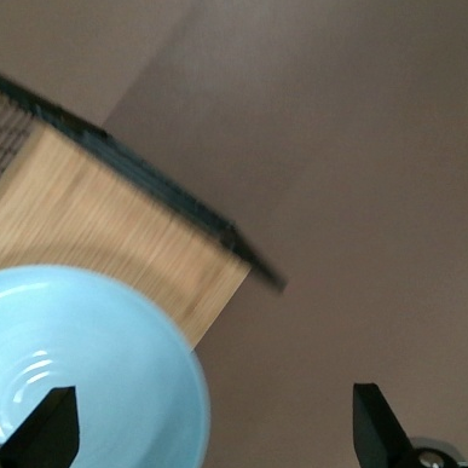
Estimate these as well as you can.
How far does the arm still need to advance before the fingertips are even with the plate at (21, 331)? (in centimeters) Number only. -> 10.0
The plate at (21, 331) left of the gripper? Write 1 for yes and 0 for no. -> 1
